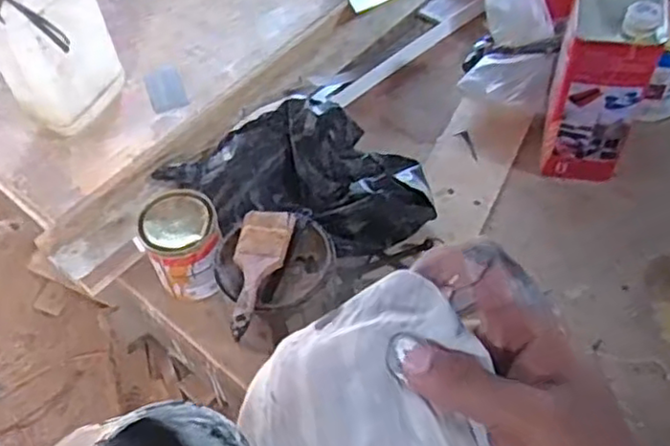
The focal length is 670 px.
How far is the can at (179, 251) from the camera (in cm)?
93.6
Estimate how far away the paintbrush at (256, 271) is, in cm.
83.0
